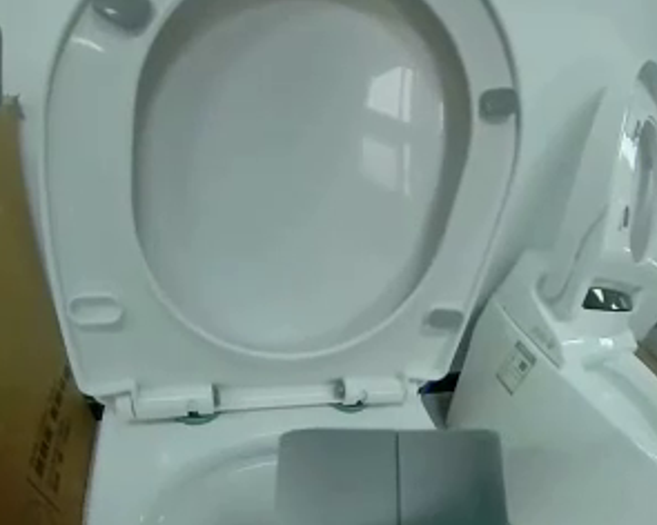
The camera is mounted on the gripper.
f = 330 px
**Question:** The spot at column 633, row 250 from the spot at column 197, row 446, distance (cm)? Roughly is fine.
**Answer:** approximately 90 cm

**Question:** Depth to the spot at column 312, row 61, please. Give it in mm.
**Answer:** approximately 226 mm

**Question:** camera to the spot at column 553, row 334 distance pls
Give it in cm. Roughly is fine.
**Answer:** approximately 51 cm

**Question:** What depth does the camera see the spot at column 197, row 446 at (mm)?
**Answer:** approximately 272 mm

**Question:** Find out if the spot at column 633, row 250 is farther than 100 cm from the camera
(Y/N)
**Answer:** N

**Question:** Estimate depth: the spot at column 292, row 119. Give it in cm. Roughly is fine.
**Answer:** approximately 24 cm

